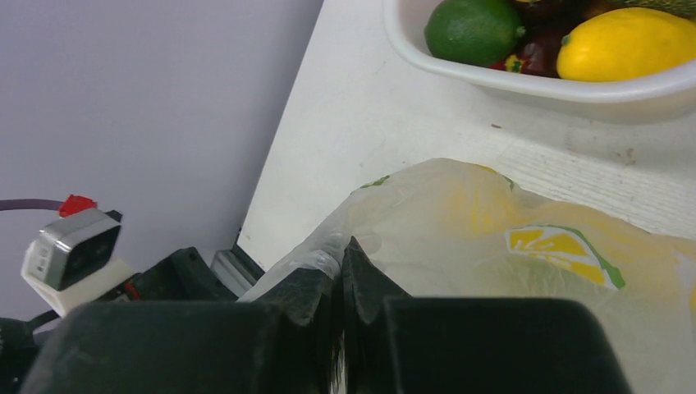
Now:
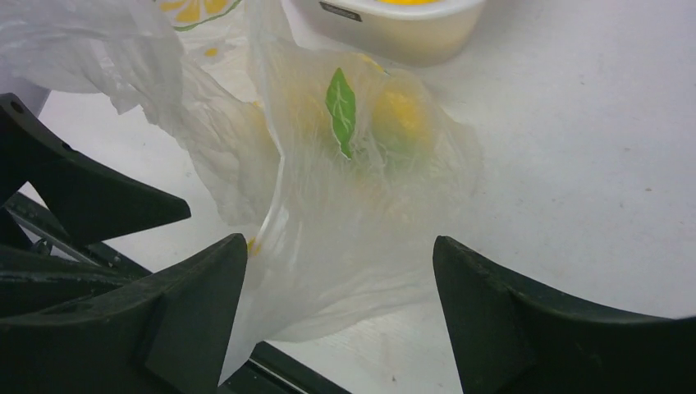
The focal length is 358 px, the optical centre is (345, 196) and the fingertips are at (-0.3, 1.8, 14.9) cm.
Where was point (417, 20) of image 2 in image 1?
[627, 101]
